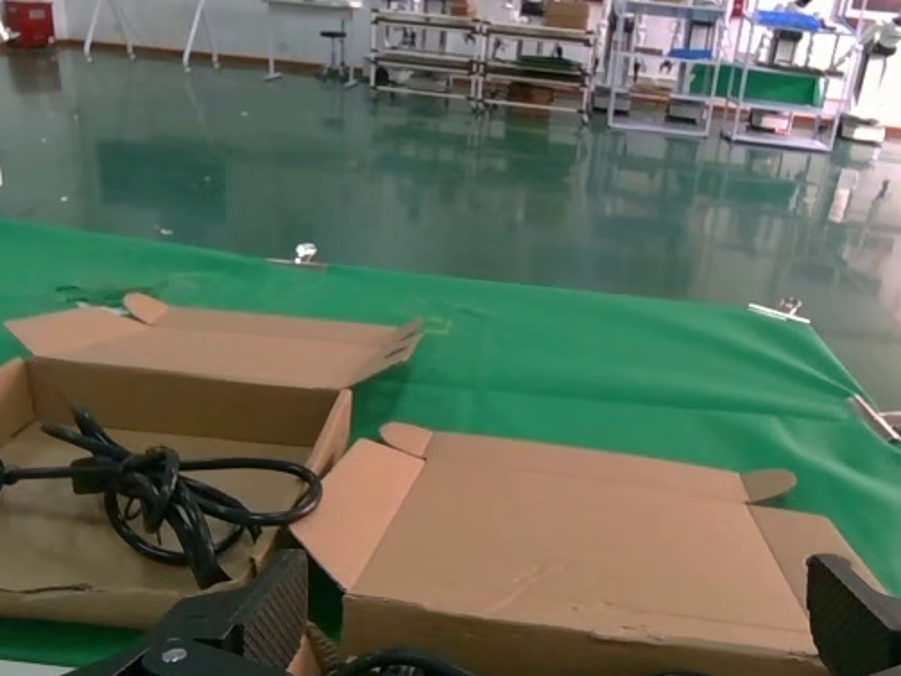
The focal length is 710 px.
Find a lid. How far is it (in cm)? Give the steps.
Location: (212, 345)
Edges: (19, 320), (404, 360)
Span in pixels = sqrt((404 - 19)**2 + (360 - 320)**2) = 387 px
Actual span ~ 30.8 cm
Depth = focal length * actual span / span in pixels = 710 * 30.8 / 387 = 56.5 cm
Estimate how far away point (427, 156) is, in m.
4.511
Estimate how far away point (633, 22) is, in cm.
560.6
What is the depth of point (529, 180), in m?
4.241
